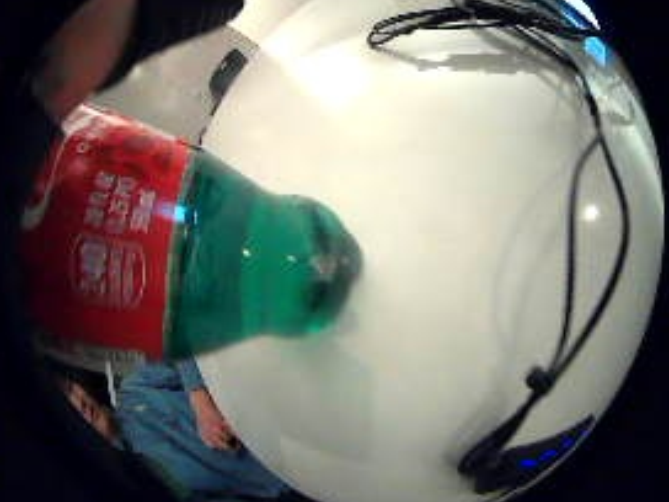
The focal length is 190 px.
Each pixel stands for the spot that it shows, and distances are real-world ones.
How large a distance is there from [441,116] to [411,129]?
0.074 ft

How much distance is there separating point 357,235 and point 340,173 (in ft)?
0.174

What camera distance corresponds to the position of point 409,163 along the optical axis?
0.105 meters

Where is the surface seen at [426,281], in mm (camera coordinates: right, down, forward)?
(48, 17, 92)

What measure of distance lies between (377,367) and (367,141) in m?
0.154

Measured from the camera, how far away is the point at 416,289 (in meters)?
0.095

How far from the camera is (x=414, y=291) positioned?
96 millimetres

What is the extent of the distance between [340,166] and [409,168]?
0.056m

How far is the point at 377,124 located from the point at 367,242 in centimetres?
9.3

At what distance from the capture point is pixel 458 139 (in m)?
0.087

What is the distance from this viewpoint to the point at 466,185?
85 mm

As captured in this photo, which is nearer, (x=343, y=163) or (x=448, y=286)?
(x=448, y=286)

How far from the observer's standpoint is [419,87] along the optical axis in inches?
3.97

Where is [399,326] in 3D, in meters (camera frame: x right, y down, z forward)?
(0.036, 0.042, 0.097)

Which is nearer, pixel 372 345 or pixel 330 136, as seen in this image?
pixel 372 345

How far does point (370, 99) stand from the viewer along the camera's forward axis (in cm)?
12.7

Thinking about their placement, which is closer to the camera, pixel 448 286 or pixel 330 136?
pixel 448 286

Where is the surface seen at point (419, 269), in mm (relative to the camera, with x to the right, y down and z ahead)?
(45, 11, 96)

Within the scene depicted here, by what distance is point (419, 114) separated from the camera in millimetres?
102

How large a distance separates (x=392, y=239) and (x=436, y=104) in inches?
4.01

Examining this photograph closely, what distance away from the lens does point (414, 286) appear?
0.096 metres
